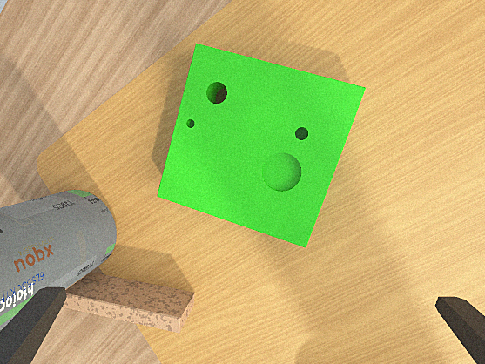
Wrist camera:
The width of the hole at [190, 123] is 0.5 centimeters.
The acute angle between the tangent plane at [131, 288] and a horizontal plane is 90°.
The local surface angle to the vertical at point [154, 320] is 90°.
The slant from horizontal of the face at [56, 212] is 90°.
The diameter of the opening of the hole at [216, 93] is 1.3 centimeters.
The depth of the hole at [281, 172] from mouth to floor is 0.4 centimeters.
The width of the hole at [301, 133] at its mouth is 0.8 centimeters.
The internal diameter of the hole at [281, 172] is 2.4 centimeters.
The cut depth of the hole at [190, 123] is 0.7 centimeters.
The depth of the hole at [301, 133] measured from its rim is 1.1 centimeters.
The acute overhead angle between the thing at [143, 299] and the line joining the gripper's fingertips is 4°.
